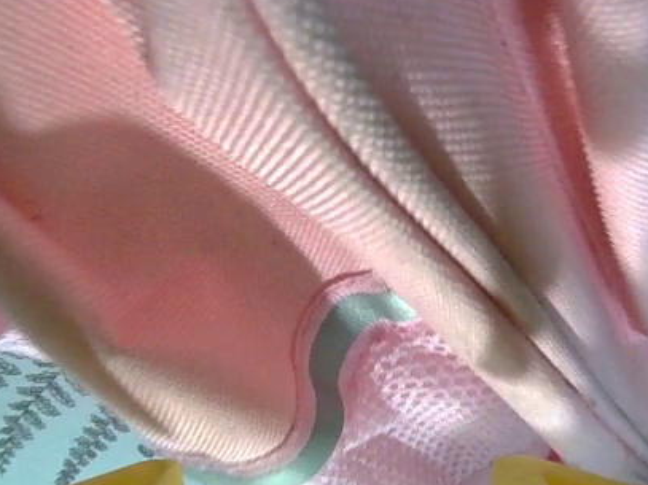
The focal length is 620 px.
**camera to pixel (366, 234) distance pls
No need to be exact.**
Relative to the camera, pixel (366, 234) sits at a depth of 4 inches.

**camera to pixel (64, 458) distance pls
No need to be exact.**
Relative to the camera, pixel (64, 458) sits at a depth of 7 inches.

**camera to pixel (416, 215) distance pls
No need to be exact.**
Relative to the camera, pixel (416, 215) sits at a depth of 4 inches.

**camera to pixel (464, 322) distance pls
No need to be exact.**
Relative to the camera, pixel (464, 322) sits at a depth of 4 inches.

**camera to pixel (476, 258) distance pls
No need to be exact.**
Relative to the camera, pixel (476, 258) sits at a depth of 4 inches.

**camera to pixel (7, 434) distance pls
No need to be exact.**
Relative to the camera, pixel (7, 434) sits at a depth of 6 inches.

